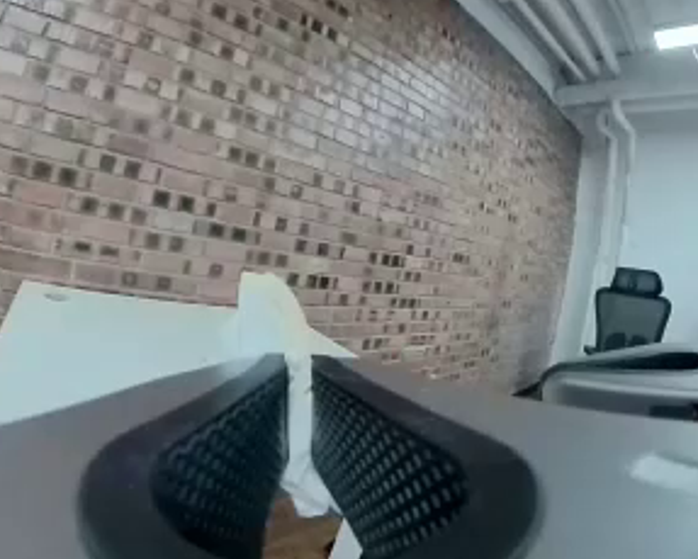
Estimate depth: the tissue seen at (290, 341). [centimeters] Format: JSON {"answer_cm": 12.0}
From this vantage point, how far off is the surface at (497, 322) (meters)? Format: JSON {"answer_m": 2.378}
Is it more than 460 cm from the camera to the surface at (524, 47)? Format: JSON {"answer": false}
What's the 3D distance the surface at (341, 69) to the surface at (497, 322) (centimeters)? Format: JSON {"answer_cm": 185.4}
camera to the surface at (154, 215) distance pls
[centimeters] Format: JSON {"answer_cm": 91.4}
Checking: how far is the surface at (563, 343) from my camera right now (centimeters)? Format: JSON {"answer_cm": 319.8}
